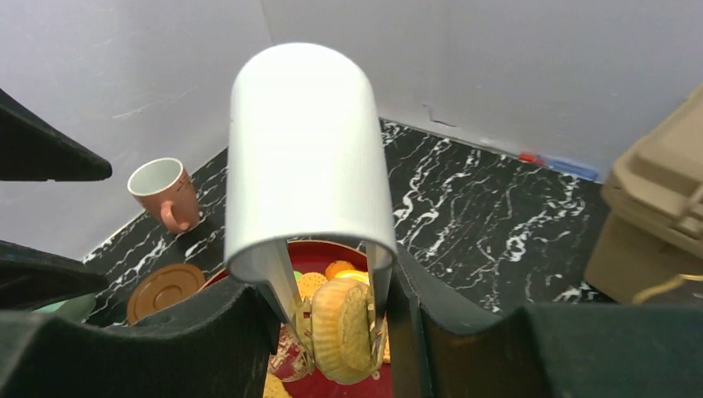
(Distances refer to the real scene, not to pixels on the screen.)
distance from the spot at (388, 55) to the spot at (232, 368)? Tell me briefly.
~699mm
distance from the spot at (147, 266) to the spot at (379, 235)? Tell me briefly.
~597mm
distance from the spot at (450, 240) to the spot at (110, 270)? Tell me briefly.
~514mm
